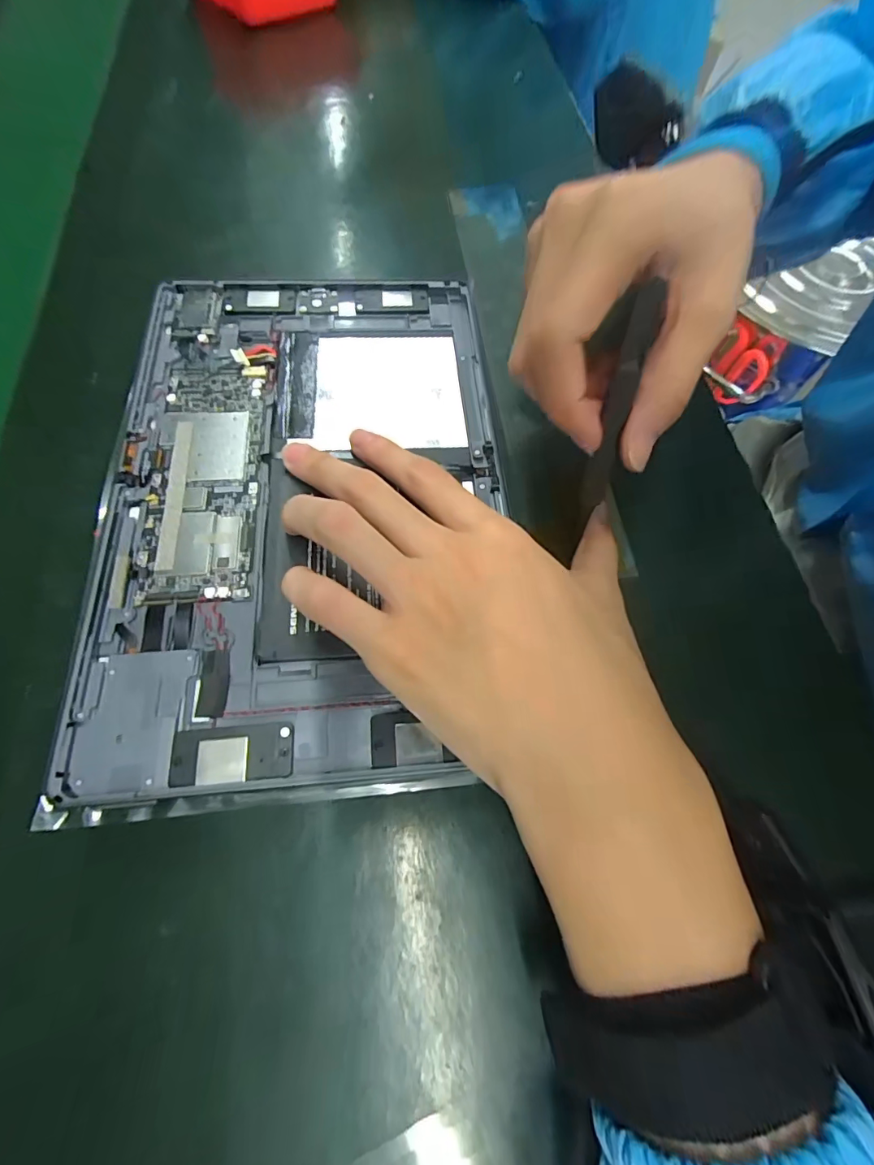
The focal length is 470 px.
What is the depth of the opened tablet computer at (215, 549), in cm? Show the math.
Edges: (267, 282), (267, 803)
True span ≈ 23.0 cm
Span in the image = 803 − 282 = 521 px
Depth = focal length × true span / span in the image = 470 × 23.0 / 521 = 20.7 cm
